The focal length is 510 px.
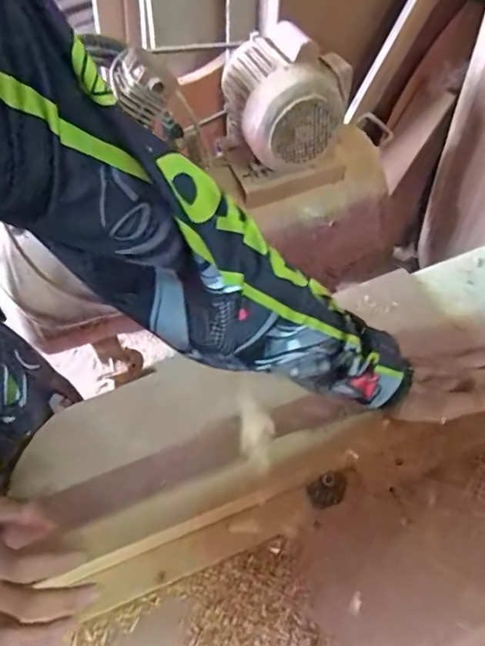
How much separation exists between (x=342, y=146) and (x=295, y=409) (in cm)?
79.9

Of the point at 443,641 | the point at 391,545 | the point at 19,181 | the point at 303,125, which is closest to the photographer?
the point at 19,181

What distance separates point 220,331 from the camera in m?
0.384

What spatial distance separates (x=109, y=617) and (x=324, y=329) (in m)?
0.322

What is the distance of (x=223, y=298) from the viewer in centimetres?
36.1

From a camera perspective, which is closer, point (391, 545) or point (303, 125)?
point (391, 545)

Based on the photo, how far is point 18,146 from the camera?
262 mm

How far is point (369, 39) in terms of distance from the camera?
143.1cm

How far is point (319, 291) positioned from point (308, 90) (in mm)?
633

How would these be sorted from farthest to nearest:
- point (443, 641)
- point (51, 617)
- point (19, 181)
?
point (443, 641) → point (51, 617) → point (19, 181)

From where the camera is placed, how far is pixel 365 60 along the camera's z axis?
146.6 centimetres

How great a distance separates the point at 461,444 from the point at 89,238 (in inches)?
16.93

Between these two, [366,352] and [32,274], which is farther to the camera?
[32,274]

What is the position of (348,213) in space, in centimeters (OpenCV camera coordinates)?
(26.2, -27.2, 125.4)

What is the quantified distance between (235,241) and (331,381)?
0.164m

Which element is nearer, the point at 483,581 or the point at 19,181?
the point at 19,181

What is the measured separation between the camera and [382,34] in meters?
1.392

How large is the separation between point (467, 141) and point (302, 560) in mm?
1296

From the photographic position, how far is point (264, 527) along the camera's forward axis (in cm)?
49.1

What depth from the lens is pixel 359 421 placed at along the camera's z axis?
52.5 centimetres

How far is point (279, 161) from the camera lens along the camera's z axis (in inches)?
40.14

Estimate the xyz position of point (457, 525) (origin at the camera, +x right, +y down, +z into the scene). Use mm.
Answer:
(205, 193, 483)

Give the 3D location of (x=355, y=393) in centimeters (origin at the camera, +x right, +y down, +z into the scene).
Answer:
(10.8, 6.8, 48.6)
